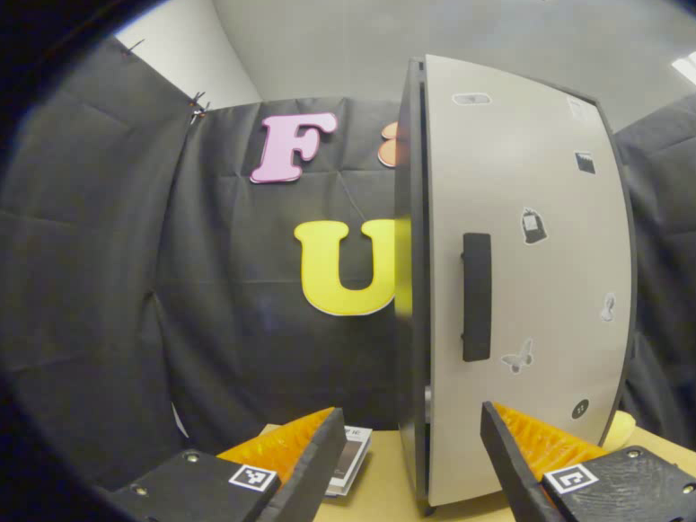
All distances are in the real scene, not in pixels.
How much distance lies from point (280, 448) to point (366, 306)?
78.4 cm

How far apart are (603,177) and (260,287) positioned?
38.21 inches

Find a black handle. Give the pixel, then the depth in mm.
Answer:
(476, 296), 307 mm

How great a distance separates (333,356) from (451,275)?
643 millimetres

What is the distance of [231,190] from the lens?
1011 millimetres

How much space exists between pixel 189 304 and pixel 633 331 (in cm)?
122.4

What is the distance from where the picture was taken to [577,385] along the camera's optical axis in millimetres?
303

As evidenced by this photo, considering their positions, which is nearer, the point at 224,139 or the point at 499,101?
the point at 499,101

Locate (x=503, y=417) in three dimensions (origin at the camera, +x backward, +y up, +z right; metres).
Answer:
(-0.109, -0.091, 0.074)

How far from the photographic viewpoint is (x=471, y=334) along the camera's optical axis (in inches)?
11.97

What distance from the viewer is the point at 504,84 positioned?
35.0cm

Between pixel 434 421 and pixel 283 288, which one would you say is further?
pixel 283 288

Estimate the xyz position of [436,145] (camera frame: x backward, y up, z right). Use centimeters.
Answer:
(-34.8, 18.0, 11.2)

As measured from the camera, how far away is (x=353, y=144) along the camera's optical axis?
3.445 feet

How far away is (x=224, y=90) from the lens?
1.99m

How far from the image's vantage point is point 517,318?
0.32 meters

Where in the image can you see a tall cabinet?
(409, 307)

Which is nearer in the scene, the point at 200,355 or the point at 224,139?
the point at 200,355

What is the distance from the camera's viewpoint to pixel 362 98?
3.659 ft
